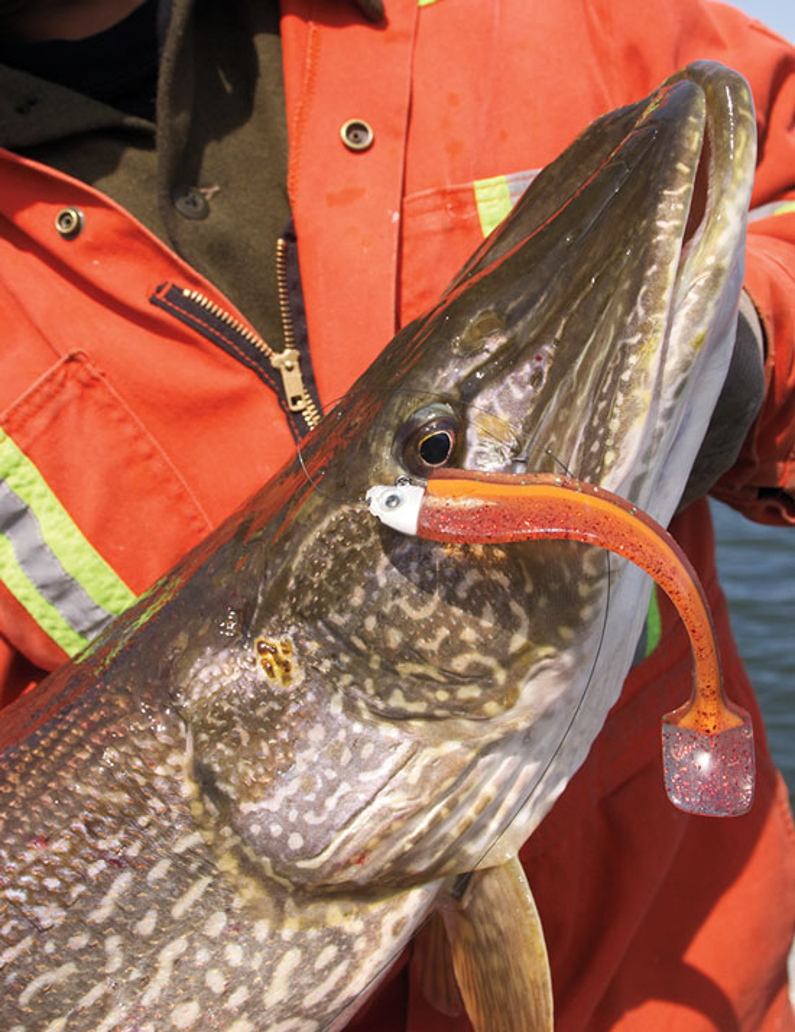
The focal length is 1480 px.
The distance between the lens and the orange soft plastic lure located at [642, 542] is 385mm.
